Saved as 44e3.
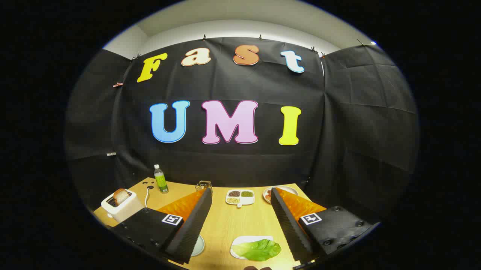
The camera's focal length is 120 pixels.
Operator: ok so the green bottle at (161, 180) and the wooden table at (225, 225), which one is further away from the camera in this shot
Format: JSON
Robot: {"answer": "green bottle"}
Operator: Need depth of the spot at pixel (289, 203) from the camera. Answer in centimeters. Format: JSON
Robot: {"answer_cm": 10.1}
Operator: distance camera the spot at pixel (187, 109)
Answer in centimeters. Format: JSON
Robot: {"answer_cm": 71.2}
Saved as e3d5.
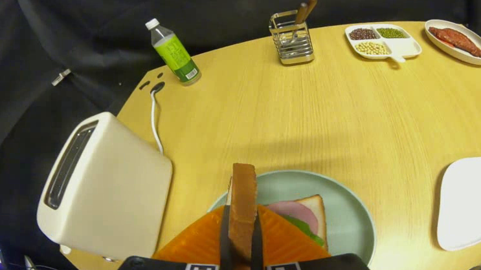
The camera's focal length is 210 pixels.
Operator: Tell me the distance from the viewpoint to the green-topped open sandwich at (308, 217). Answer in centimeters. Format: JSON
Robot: {"answer_cm": 18.8}
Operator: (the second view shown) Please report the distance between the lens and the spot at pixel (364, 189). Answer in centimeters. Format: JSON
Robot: {"answer_cm": 20.9}
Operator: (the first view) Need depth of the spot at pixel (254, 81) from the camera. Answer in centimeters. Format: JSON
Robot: {"answer_cm": 72.8}
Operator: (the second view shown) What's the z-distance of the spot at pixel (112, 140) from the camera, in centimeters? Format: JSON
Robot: {"answer_cm": 21.8}
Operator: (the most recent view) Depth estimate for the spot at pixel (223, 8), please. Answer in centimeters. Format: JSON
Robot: {"answer_cm": 51.1}
